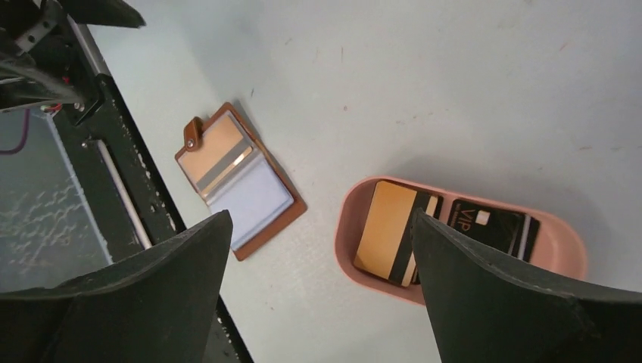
> What is the projected distance from the fingertips to the black card along the approach direction in cm? A rough figure will do. Reply in plain English.
It's 6 centimetres.
> My fingers vs the pink tray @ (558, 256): how far apart, left to right in cm? A rough figure will do. Reply in plain English.
My estimate is 19 centimetres right.
> My fingers vs the card holder @ (241, 184): how far apart, left to right in cm? A rough figure will do. Reply in plain English.
Maybe 9 centimetres left.
> From the jaws, how far left or right is the black card in cm? A rough figure will do. Reply in plain English.
Approximately 15 centimetres right.
> With 9 centimetres more along my pointing direction, would I still be short of the card holder @ (241, 184)?
yep
